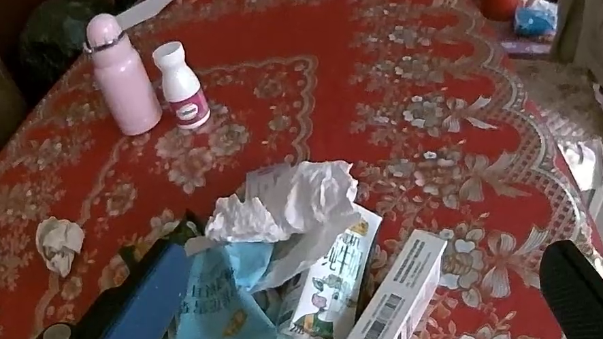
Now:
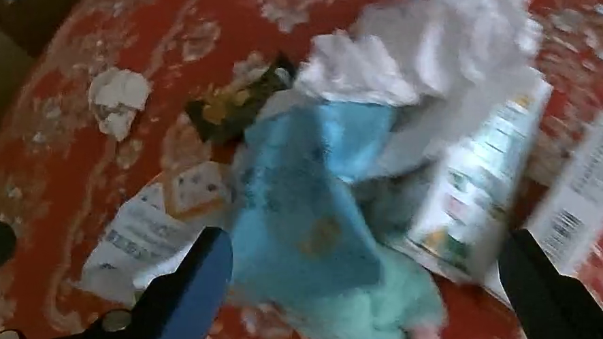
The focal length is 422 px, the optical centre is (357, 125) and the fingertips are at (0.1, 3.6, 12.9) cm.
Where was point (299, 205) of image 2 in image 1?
[218, 306]
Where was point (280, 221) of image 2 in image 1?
[206, 319]
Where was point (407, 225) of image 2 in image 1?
[290, 315]
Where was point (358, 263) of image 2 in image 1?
[262, 336]
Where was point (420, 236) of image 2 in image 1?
[299, 321]
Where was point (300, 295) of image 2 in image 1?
out of view
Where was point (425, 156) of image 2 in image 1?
[296, 272]
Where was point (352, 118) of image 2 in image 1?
[246, 253]
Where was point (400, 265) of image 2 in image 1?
out of view
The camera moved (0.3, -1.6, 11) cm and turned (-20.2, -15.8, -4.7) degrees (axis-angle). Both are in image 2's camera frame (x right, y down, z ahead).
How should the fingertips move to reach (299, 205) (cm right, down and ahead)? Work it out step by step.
Match in image 1: (218, 306)
Lens distortion: too large to triangulate
Depth by eye ≈ 17.6 cm
Right of the camera = (x - centre x) * depth / focal length = (299 - 357) * 17.6 / 422 = -2.4 cm
Down from the camera = (y - centre y) * depth / focal length = (205 - 125) * 17.6 / 422 = 3.3 cm
Offset = (right, down, depth) - fingertips = (-2.4, 3.3, 17.6) - (0.1, 3.6, 12.9) = (-2.5, -0.3, 4.7) cm
If I closed now, would that point be between the fingertips? no
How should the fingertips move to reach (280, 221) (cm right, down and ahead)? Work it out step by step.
Match in image 1: (206, 319)
Lens distortion: too large to triangulate
Depth by eye ≈ 17.6 cm
Right of the camera = (x - centre x) * depth / focal length = (280 - 357) * 17.6 / 422 = -3.2 cm
Down from the camera = (y - centre y) * depth / focal length = (221 - 125) * 17.6 / 422 = 4.0 cm
Offset = (right, down, depth) - fingertips = (-3.2, 4.0, 17.6) - (0.1, 3.6, 12.9) = (-3.3, 0.4, 4.7) cm
If I closed now, would that point be between the fingertips? no
